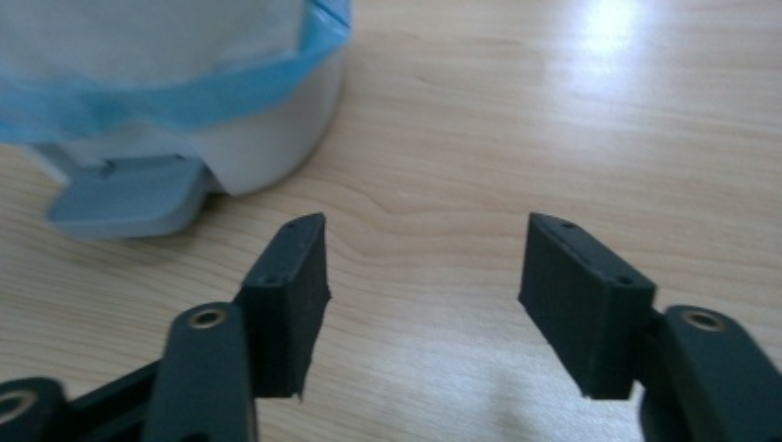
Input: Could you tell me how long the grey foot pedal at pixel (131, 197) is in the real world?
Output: That's around 6.7 cm.
